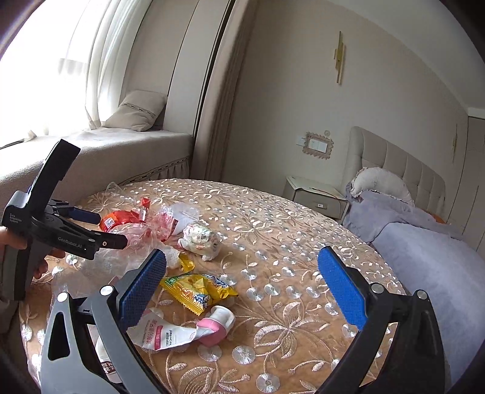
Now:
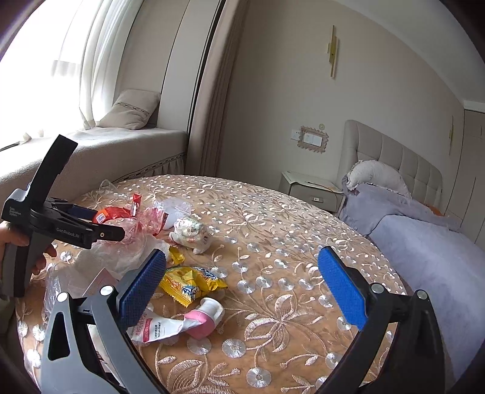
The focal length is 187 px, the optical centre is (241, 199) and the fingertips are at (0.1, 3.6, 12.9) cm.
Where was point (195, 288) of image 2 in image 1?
[207, 296]
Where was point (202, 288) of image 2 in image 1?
[213, 296]
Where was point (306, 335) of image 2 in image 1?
[313, 342]
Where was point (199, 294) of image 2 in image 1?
[210, 302]
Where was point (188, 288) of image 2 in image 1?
[200, 296]
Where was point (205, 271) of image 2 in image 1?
[215, 279]
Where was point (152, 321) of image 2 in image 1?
[163, 329]
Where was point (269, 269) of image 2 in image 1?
[277, 276]
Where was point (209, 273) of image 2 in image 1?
[220, 281]
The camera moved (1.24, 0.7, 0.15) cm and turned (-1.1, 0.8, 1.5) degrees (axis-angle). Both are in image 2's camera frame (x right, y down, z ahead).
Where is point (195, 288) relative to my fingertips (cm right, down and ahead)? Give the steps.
Match in image 1: (207, 296)
Lens distortion: too large to triangulate
Depth ≈ 17.9 cm
Right of the camera ≈ -5.0 cm
Down from the camera ≈ 9.5 cm
From the fingertips = (right, down, depth) - fingertips = (-5.0, 9.5, 17.9) - (0.1, 3.6, 12.9) = (-5.1, 5.9, 5.0) cm
Between the fingers? no
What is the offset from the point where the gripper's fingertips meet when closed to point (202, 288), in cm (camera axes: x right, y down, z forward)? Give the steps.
Match in image 1: (213, 296)
Lens distortion: too large to triangulate
Depth ≈ 18.8 cm
Right of the camera ≈ -4.4 cm
Down from the camera ≈ 10.0 cm
From the fingertips = (right, down, depth) - fingertips = (-4.4, 10.0, 18.8) - (0.1, 3.6, 12.9) = (-4.5, 6.4, 5.9) cm
Between the fingers? no
